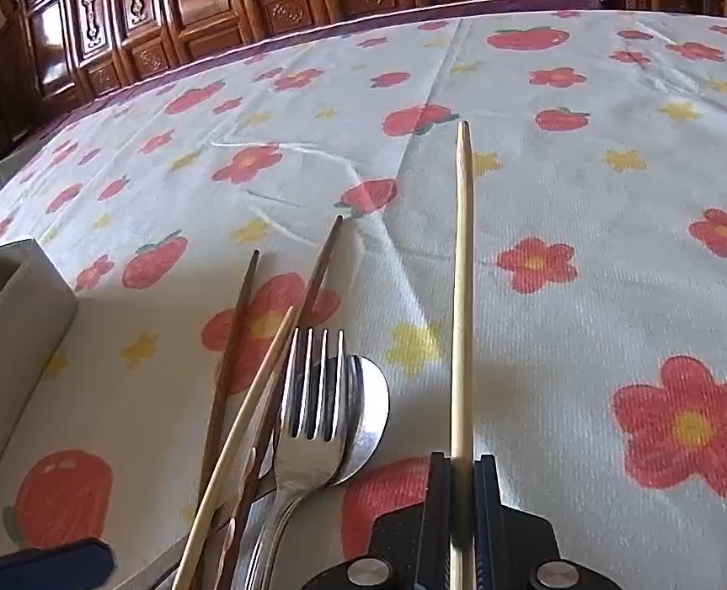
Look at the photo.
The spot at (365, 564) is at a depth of 7.8 cm.
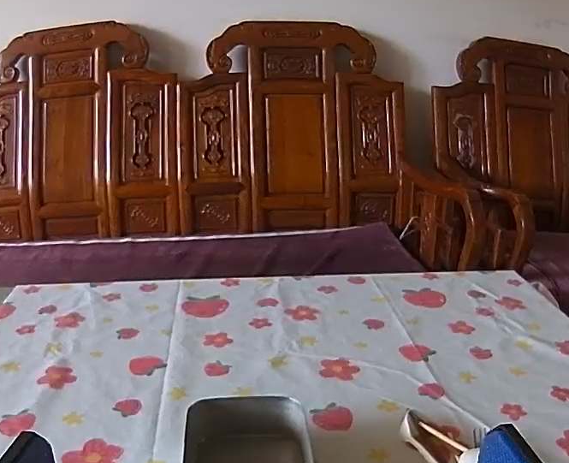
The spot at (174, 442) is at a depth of 54.1 cm.
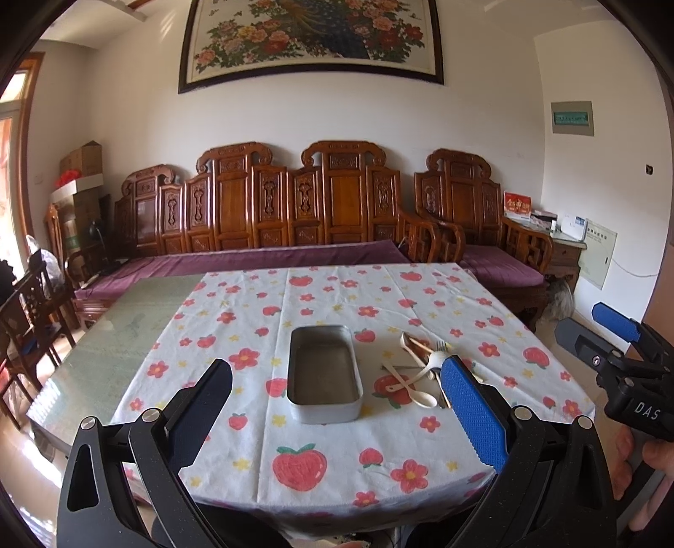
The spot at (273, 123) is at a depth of 135.9 cm.
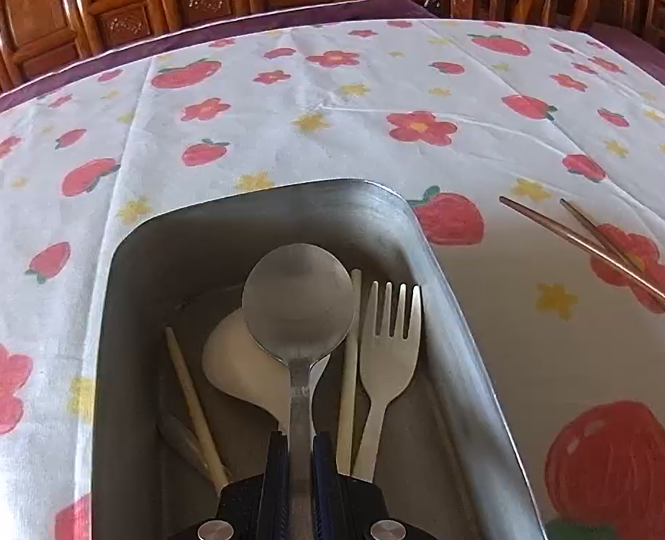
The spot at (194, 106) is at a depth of 37.5 cm.
